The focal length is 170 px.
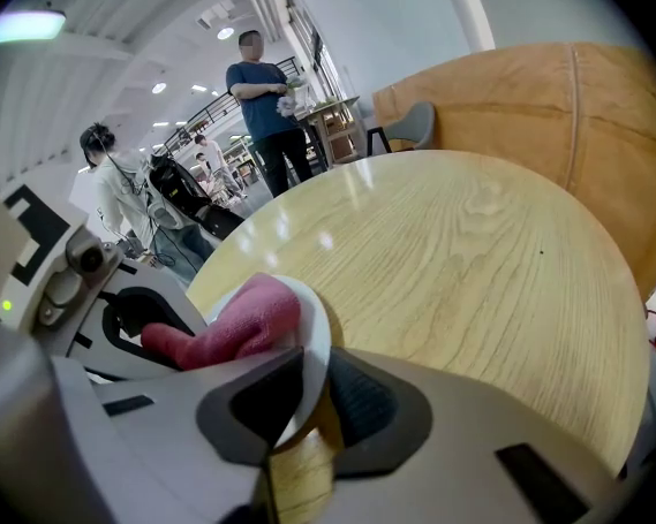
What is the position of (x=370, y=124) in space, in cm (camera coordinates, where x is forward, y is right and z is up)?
(153.5, 47.6, 145.7)

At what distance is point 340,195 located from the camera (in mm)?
285

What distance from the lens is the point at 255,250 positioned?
0.25m

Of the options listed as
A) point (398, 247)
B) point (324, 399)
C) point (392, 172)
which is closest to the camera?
point (324, 399)

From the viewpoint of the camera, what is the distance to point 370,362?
8.9 cm

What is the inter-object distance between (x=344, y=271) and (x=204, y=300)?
197 mm

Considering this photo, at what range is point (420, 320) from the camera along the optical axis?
0.343 ft

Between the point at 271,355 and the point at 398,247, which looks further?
the point at 398,247

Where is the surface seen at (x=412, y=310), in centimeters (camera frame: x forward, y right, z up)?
(11.2, 5.8, -3.3)

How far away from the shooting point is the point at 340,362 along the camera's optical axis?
0.09m

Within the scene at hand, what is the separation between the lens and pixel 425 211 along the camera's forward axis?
17.9 cm

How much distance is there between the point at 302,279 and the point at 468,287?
142 mm

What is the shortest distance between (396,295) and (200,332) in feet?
0.50

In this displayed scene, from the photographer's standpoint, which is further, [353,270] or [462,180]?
[462,180]

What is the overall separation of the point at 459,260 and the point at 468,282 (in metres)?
0.02

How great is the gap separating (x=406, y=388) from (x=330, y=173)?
17.25 inches

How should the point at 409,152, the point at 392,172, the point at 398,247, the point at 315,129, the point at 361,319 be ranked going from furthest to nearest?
1. the point at 315,129
2. the point at 409,152
3. the point at 392,172
4. the point at 398,247
5. the point at 361,319

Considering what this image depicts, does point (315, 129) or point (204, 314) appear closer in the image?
point (204, 314)

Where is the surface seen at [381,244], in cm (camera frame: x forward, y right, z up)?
(16.7, 5.2, 1.7)

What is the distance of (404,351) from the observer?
0.311 ft

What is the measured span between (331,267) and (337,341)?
2.89 inches

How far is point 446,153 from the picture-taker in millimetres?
273

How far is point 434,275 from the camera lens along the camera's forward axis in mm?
123
